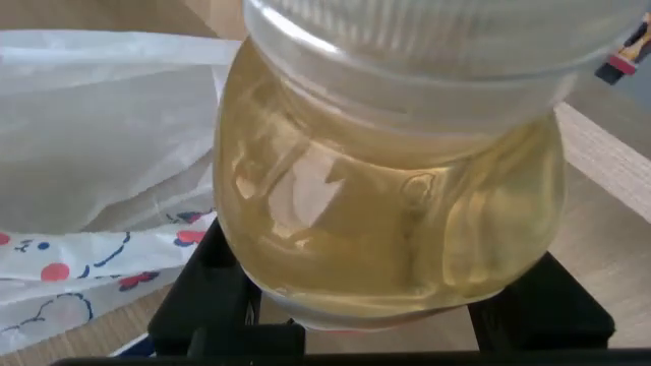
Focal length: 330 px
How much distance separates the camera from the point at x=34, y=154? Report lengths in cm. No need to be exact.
Around 29 centimetres.
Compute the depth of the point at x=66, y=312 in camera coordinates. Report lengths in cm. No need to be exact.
Around 23 centimetres.
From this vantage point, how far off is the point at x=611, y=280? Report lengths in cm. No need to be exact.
Around 34 centimetres.
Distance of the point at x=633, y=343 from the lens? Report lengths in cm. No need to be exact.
Around 34 centimetres.
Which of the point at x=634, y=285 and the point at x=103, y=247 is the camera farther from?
The point at x=634, y=285.
